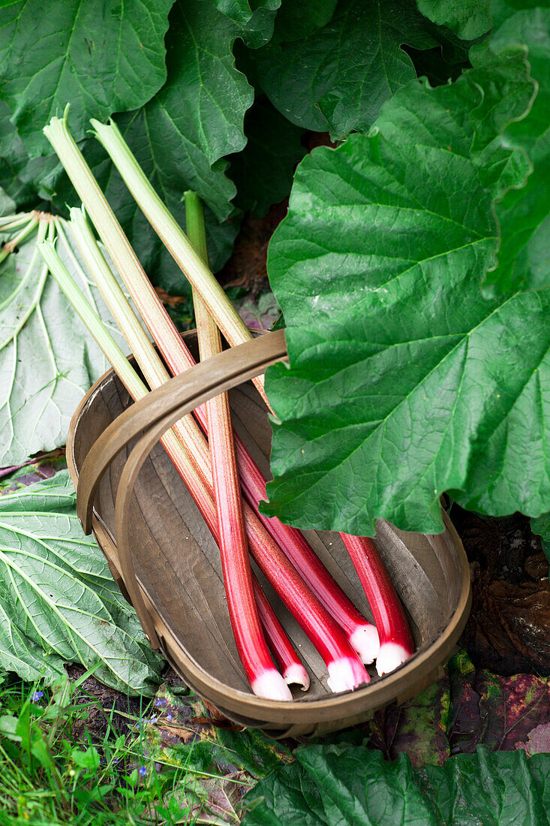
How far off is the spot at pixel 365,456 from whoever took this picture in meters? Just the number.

0.667

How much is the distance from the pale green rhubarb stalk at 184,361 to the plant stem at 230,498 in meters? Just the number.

0.131

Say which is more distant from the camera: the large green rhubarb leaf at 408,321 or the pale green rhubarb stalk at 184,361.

pale green rhubarb stalk

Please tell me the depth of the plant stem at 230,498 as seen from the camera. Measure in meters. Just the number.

0.804

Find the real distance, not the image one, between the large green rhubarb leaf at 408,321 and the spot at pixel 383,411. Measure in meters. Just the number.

0.064

